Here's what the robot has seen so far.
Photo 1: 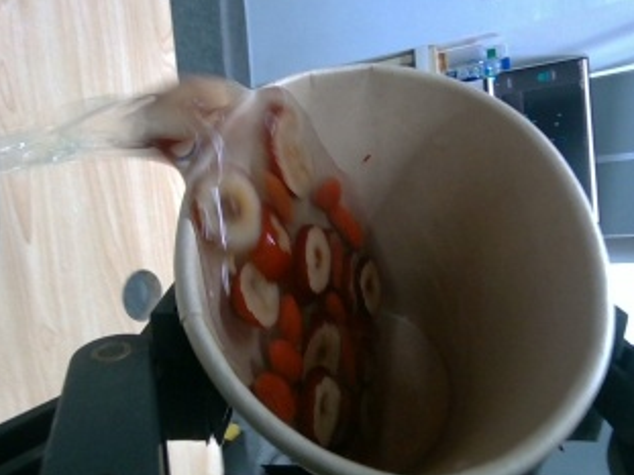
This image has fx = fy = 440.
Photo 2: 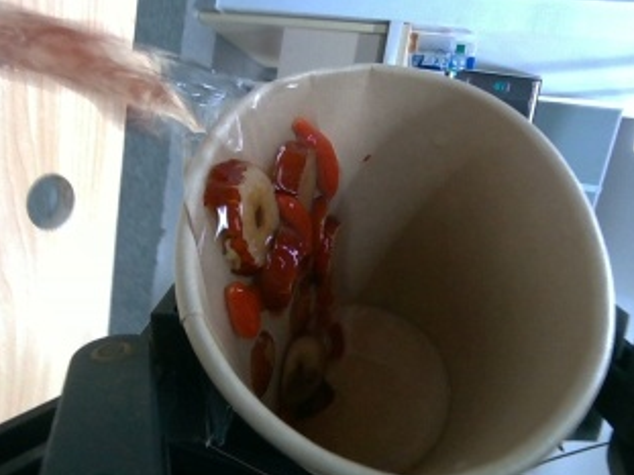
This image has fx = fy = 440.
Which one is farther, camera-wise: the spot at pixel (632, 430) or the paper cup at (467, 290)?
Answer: paper cup at (467, 290)
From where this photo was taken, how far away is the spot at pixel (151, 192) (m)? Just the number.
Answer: 1.479
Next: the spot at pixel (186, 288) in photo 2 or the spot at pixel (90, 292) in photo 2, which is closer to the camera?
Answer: spot at pixel (186, 288) in photo 2
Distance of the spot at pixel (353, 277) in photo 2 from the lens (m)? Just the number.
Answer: 0.160
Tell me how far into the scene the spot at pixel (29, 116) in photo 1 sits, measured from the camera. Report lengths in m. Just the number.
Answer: 0.342
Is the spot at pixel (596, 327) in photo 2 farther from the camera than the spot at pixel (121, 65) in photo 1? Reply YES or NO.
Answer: NO
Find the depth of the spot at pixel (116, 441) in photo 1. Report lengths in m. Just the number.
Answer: 0.055
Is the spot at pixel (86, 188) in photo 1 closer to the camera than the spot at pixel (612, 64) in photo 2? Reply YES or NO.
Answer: YES
